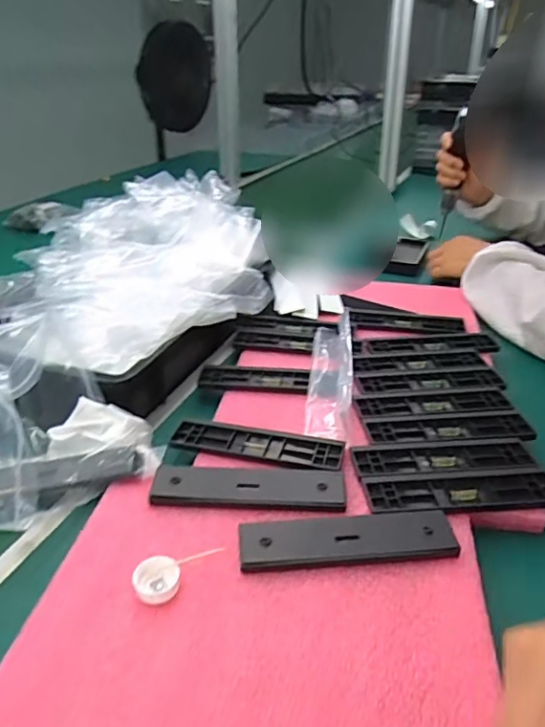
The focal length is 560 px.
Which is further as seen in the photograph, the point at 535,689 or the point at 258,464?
the point at 258,464

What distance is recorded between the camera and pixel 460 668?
0.338 meters

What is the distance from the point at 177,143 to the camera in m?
2.511

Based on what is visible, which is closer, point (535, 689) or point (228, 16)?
point (535, 689)

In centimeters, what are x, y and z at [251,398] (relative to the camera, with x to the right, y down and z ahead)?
(-2.2, 3.7, 60.0)

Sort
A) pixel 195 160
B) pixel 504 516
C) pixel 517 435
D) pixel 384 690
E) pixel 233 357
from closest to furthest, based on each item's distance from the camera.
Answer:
pixel 384 690, pixel 504 516, pixel 517 435, pixel 233 357, pixel 195 160

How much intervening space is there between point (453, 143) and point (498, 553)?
2.472 feet

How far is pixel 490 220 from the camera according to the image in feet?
3.419

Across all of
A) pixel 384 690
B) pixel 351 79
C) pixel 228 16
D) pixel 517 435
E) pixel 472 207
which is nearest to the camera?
pixel 384 690

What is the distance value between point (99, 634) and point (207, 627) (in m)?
0.068

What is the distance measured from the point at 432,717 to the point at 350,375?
31.1cm

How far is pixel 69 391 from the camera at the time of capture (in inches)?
22.25

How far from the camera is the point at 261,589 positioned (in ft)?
1.271

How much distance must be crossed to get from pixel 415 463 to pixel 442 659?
0.181 m

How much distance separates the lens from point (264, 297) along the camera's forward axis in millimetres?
767

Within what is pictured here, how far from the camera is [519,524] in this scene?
45.3 centimetres

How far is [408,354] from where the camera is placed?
0.673m

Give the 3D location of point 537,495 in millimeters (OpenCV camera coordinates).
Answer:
(218, 108, 460)

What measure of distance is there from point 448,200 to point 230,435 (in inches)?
27.19

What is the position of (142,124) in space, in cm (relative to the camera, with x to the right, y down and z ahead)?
(-56.5, -104.0, 244.0)

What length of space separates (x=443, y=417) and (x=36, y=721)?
1.367 ft

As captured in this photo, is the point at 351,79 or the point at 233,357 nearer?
the point at 233,357

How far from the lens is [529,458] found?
500mm
